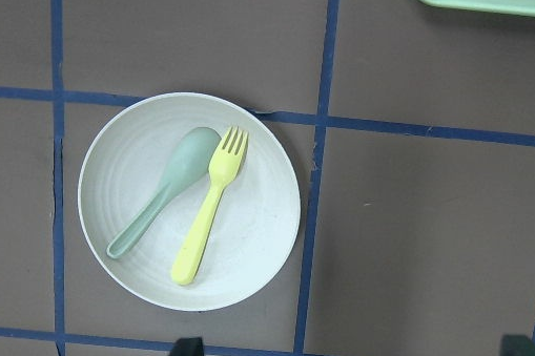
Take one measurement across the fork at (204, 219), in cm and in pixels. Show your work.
Actual size ≈ 15.6 cm
Edge pixels: (180, 285), (239, 128)
Apparent size = sqrt((239 - 180)^2 + (285 - 128)^2) = 168 px
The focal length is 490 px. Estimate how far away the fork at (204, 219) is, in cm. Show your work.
Distance = focal length * actual size / apparent size = 490 * 15.6 / 168 = 45.5 cm
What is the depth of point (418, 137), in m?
0.45
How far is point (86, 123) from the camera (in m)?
0.45
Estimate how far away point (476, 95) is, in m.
0.44
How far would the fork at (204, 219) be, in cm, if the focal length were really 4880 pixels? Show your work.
Distance = focal length * actual size / apparent size = 4880 * 15.6 / 168 = 453.1 cm
